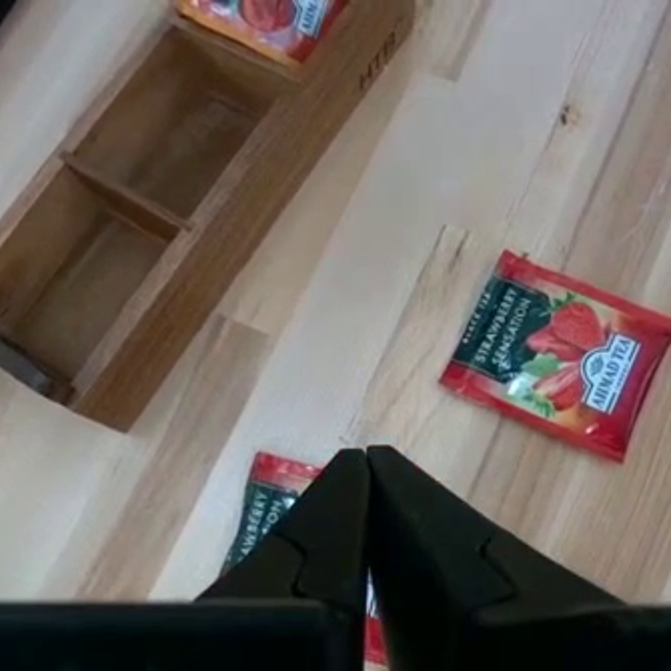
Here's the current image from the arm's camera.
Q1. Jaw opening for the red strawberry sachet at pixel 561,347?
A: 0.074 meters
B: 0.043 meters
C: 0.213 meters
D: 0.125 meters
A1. A

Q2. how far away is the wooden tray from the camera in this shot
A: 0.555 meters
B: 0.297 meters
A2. B

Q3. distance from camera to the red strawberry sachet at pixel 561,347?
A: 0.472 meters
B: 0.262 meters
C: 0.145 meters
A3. B

